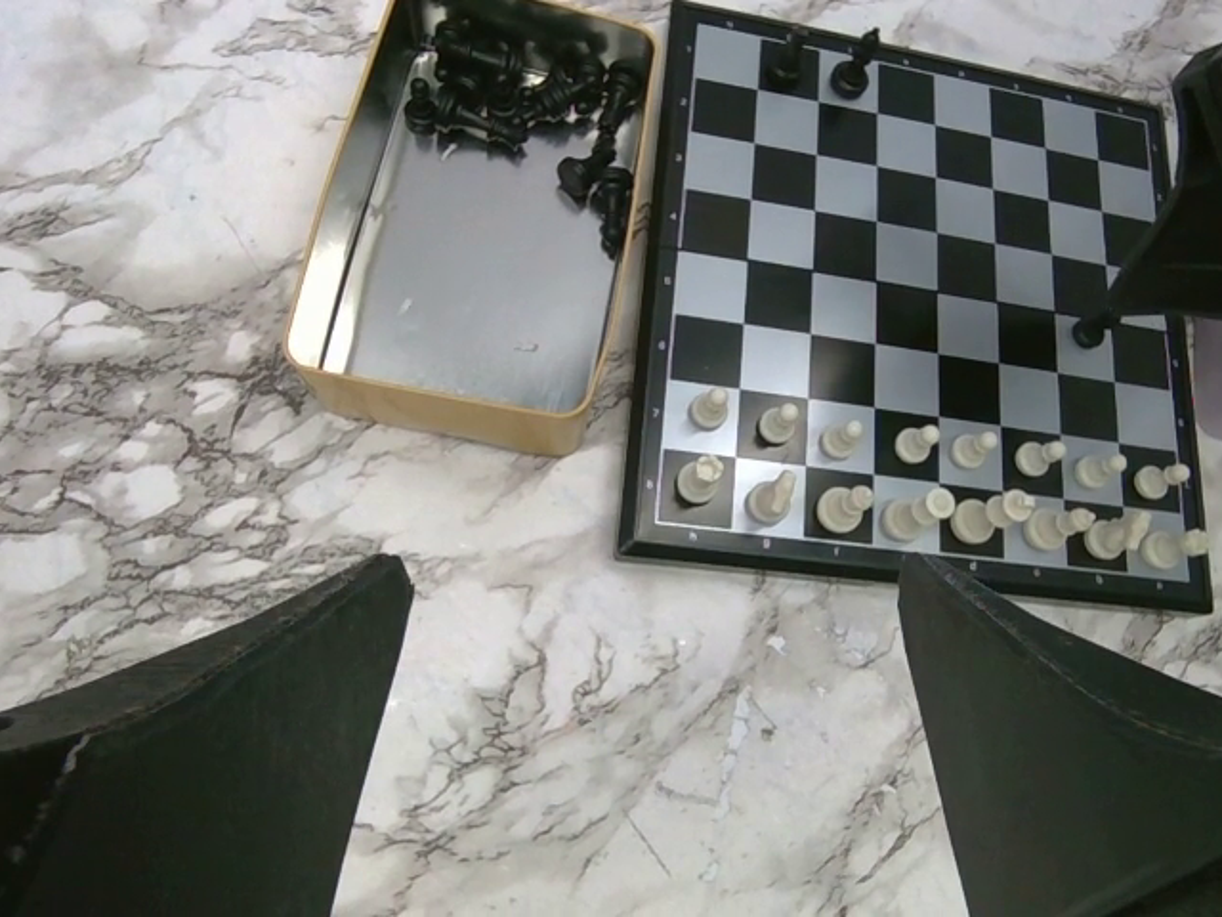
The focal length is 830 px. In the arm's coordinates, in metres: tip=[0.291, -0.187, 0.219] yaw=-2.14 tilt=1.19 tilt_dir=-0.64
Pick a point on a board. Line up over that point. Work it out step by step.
Board: at (900, 228)
Going straight down, the gripper lands at: (581, 665)
Offset right in the picture ~ 0.144 m
Offset up in the picture ~ 0.209 m
Picture right, in the arm's axes = (cos(yaw), sin(yaw)) = (cos(-2.14), sin(-2.14)) = (-0.539, -0.842)
Picture up, in the arm's axes = (-sin(yaw), cos(yaw)) = (0.842, -0.539)
Move = offset right * picture right + offset up * picture up = 0.144 * (-0.539, -0.842) + 0.209 * (0.842, -0.539) = (0.098, -0.234) m
Target = tip + move = (0.291, -0.187) + (0.098, -0.234) = (0.389, -0.421) m
Distance to move = sqrt(0.098**2 + (-0.234)**2) = 0.254 m
Already lined up (within 0.02 m)? 0.254 >= 0.02, so no
